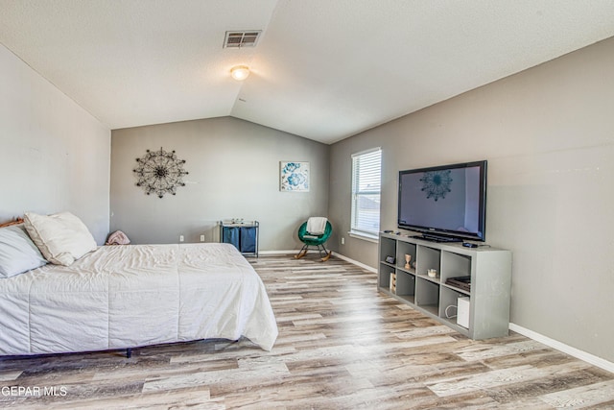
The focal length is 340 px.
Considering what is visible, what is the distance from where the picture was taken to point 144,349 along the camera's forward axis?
8.25 feet

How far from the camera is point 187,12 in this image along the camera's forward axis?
2.60 metres

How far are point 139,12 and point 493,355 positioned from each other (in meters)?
3.65

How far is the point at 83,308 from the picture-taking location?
217cm

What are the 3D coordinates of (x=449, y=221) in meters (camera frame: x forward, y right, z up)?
(3.38, 1.42, -0.16)

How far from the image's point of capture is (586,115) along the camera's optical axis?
2479 mm

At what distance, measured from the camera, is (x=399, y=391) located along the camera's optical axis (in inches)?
80.0

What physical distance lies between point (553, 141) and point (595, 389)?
1757 millimetres

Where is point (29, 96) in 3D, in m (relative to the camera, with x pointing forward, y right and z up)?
(3.12, -2.56, 1.00)

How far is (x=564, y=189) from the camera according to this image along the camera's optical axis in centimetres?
261

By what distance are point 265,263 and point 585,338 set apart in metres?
4.31

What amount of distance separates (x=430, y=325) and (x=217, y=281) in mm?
2007

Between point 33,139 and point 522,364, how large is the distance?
4.54m

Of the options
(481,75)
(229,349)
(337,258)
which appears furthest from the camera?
(337,258)

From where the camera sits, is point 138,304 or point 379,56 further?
point 379,56

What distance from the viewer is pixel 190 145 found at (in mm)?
6320

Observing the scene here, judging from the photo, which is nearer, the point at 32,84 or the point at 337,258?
the point at 32,84

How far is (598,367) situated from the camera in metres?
2.36

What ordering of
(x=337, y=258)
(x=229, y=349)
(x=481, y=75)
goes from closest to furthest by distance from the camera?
(x=229, y=349)
(x=481, y=75)
(x=337, y=258)

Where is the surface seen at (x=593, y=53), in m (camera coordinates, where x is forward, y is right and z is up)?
(2.43, 2.06, 1.09)

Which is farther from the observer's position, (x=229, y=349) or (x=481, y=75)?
(x=481, y=75)

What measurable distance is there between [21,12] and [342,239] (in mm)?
5336

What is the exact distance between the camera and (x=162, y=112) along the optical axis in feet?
17.9
